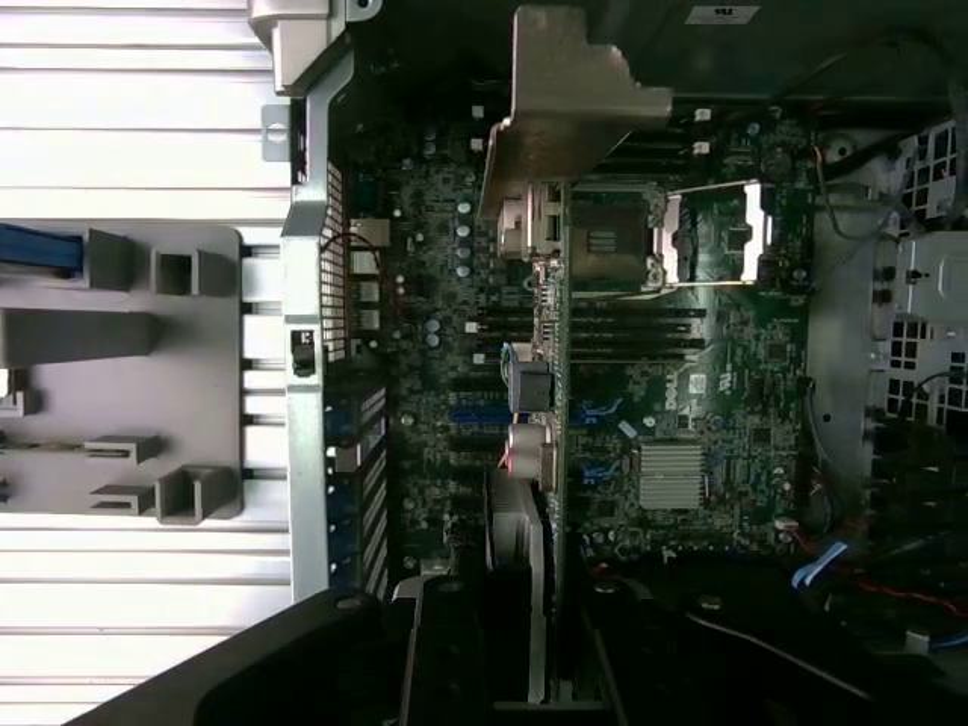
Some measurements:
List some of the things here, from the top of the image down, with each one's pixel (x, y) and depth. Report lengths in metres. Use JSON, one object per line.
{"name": "blue plastic part", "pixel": [27, 241], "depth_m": 0.330}
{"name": "green computer motherboard", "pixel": [678, 412], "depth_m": 0.405}
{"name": "blue plastic part", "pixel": [459, 415], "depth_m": 0.404}
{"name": "blue plastic part", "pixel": [586, 415], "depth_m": 0.395}
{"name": "blue plastic part", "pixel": [338, 422], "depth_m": 0.293}
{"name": "blue plastic part", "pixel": [592, 474], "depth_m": 0.396}
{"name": "silver heat sink", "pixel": [672, 474], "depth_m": 0.405}
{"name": "blue plastic part", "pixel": [342, 502], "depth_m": 0.298}
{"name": "blue plastic part", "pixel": [344, 537], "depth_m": 0.297}
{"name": "blue plastic part", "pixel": [344, 573], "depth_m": 0.300}
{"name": "blue plastic part", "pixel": [805, 575], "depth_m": 0.320}

